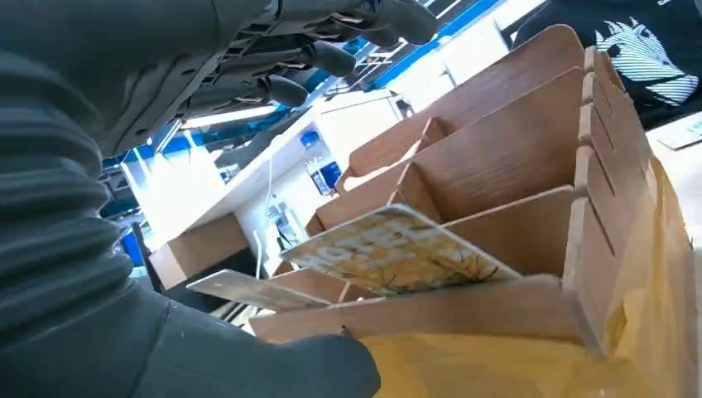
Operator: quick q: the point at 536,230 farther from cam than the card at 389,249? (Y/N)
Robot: Y
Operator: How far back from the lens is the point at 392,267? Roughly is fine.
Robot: Roughly 10 centimetres
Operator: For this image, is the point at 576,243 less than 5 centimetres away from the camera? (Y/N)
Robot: N
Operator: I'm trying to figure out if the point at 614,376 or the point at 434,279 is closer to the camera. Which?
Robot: The point at 614,376
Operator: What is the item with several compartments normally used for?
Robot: Sorting and storing small items
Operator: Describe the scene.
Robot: A dark robotic hand reaches in from the left and top, close to a brown wooden organizer with compartments. Two thin, flat cards stick out of the organizer, one of them yellowish with pale lettering. Behind are a cardboard box, white surfaces and bright lights in what looks like a workshop or lab, and dark fabric with a white animal design is at the top right.
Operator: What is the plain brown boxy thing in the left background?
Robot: A cardboard box
